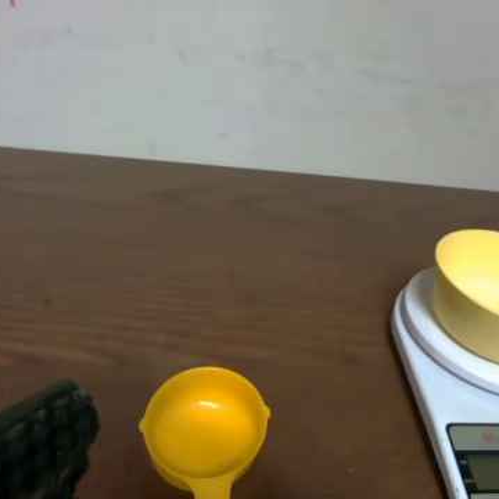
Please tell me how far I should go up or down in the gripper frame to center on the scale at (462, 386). 14.0 centimeters down.
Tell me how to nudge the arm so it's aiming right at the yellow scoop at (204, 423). 5.7 centimeters left; 13.2 centimeters down.
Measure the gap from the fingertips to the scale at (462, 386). Around 23.5 centimeters.
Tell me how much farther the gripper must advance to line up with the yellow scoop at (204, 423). Around 11.8 centimeters.
